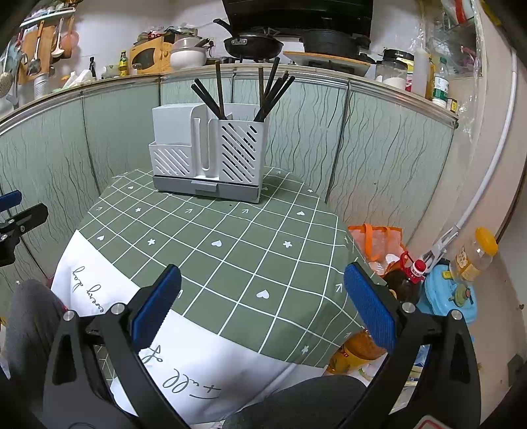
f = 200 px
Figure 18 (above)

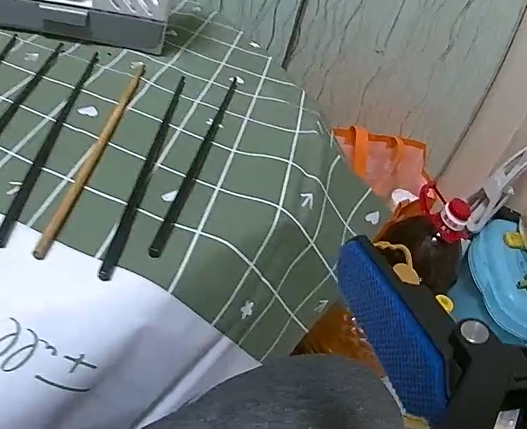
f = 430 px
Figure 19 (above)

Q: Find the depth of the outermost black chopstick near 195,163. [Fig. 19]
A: 12.8 inches.
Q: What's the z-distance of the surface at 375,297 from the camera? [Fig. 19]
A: Maybe 4.1 inches.
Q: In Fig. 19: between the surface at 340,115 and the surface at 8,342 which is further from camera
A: The surface at 340,115 is further.
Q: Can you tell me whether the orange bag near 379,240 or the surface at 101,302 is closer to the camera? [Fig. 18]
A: The surface at 101,302 is nearer.
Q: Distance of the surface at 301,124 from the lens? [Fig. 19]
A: Somewhere near 15.7 inches.
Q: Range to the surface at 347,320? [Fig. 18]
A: Somewhere near 10.3 inches.
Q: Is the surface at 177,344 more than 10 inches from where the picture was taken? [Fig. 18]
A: No.
